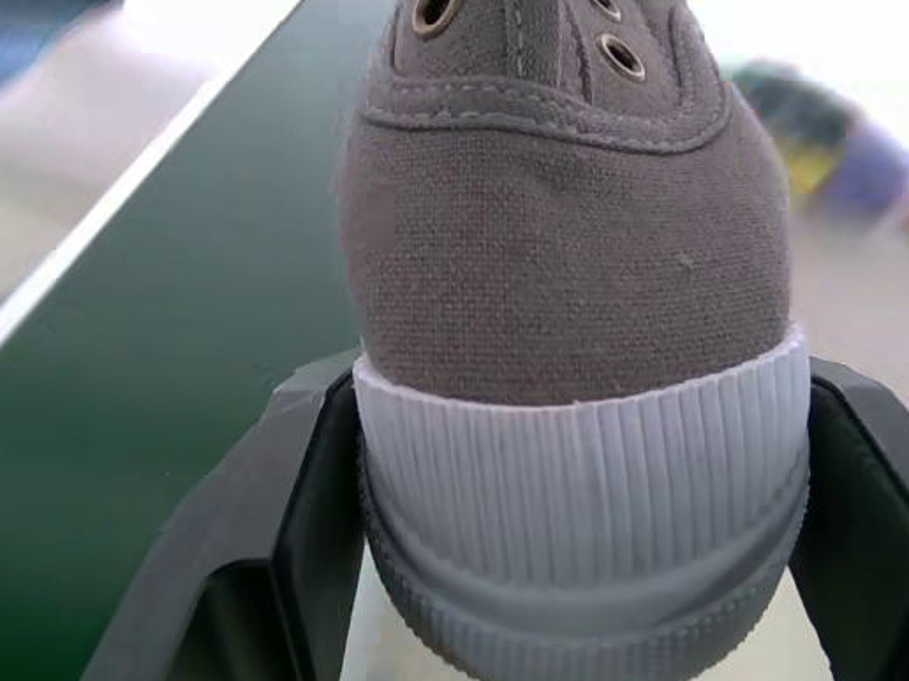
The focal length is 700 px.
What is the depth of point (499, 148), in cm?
7.0
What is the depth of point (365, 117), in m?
0.078
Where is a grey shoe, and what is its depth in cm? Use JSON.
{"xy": [583, 370], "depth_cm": 6.8}
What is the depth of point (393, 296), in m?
0.072
